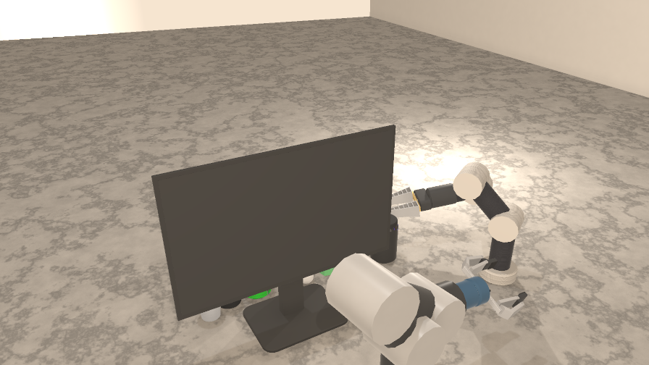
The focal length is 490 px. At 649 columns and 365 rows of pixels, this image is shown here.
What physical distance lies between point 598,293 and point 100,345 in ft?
4.03

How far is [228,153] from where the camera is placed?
2.13 m

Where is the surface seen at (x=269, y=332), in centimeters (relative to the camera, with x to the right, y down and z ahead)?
(-12.7, 34.6, 114.5)

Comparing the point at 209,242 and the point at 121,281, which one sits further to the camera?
the point at 121,281

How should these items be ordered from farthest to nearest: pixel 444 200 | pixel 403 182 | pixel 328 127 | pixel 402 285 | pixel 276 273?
pixel 328 127 > pixel 403 182 > pixel 444 200 > pixel 276 273 > pixel 402 285

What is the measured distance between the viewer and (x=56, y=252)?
1.47 m

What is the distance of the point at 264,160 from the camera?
38.96 inches

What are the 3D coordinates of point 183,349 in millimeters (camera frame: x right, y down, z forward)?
(-317, 376, 1113)

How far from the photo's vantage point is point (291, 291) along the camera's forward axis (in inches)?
46.26

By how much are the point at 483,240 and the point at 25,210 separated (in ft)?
5.00

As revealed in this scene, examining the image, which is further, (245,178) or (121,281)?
(121,281)

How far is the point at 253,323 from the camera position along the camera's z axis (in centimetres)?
117.2

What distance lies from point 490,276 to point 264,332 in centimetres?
60.5

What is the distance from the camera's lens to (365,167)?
1127mm

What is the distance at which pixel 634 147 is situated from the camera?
2.15 m

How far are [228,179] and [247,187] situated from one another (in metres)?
0.05

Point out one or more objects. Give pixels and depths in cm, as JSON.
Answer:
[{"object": "monitor", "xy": [276, 229], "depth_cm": 107.0}]

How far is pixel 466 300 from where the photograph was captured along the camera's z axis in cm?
97.6
